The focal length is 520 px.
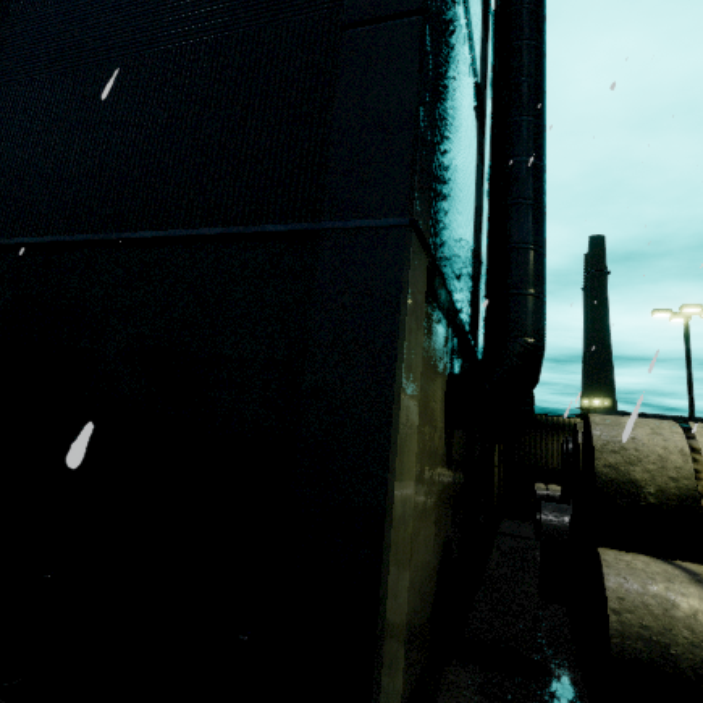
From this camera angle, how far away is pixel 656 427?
7.81 m

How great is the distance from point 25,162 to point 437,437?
25.2 ft

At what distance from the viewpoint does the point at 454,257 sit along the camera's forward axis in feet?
32.3

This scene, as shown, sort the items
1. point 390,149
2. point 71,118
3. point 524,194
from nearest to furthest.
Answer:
point 390,149 → point 71,118 → point 524,194

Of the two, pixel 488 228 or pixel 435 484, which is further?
pixel 488 228

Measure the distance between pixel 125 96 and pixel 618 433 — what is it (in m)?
8.49

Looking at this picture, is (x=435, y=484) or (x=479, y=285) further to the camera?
(x=479, y=285)

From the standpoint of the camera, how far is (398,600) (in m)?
5.00

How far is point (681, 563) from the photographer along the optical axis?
23.0 feet

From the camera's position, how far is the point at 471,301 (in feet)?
42.1

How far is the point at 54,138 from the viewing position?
7212mm

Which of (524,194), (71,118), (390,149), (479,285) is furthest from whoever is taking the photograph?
(479,285)

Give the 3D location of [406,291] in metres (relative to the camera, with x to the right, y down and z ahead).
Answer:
(0.51, -0.59, 4.97)

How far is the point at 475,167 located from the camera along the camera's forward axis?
13380mm

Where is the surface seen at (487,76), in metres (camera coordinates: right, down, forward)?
(3.68, -7.48, 13.76)

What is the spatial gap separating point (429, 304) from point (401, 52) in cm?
326

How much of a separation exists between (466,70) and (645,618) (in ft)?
33.0

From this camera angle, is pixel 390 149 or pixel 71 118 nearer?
pixel 390 149

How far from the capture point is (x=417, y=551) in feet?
23.1

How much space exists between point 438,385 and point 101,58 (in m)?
7.30

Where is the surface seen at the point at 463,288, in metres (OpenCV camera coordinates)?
(2.35, -1.38, 11.21)

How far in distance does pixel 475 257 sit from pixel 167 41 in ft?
28.4

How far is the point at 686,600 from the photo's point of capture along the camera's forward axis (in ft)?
20.9
